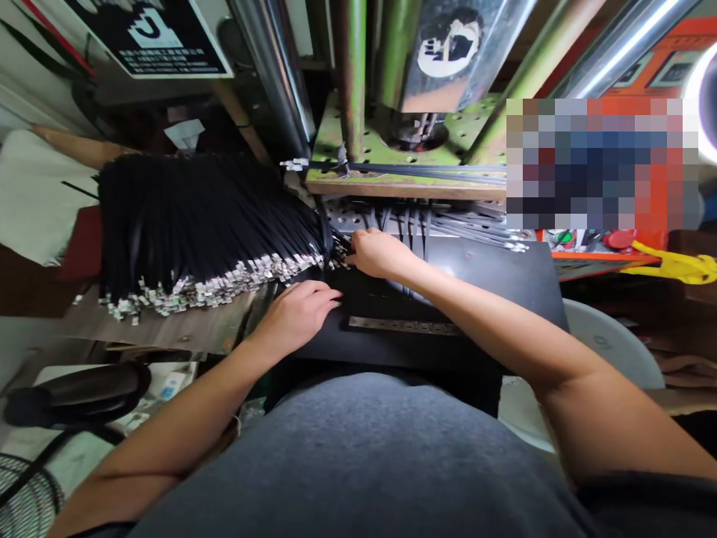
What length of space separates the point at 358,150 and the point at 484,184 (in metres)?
0.160

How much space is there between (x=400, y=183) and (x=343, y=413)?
0.322 meters

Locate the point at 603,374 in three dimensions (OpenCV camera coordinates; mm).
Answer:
(202, 116, 203)

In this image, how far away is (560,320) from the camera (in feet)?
1.136

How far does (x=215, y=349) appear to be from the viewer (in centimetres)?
31.3

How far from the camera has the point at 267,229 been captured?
1.064 ft

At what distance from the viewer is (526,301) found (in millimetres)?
349

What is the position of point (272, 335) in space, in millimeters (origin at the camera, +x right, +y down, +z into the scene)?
(-97, 98, 257)

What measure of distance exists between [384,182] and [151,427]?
0.425m

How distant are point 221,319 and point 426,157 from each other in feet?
1.330

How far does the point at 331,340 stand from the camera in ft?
1.060

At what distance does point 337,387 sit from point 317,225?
0.288m

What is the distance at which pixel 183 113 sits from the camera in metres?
0.796

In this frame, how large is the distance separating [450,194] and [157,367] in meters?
1.049

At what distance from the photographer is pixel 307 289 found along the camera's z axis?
0.293 metres

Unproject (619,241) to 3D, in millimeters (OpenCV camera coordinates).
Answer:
(456, -64, 425)

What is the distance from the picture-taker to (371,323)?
315mm

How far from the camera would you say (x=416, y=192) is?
293 millimetres
